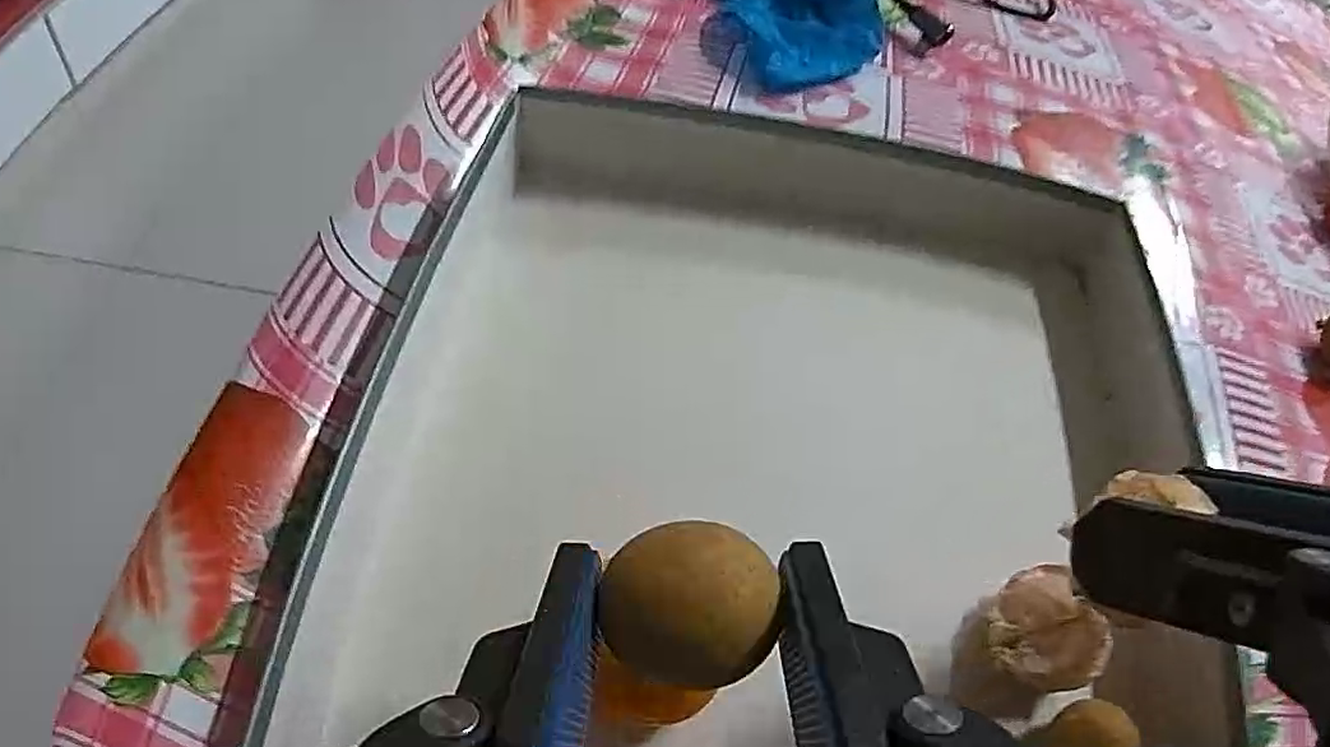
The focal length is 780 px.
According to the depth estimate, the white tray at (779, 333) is 22.8 centimeters from the camera.
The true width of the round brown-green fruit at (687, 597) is 2.5 centimeters.
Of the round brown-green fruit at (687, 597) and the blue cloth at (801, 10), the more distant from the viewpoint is the blue cloth.
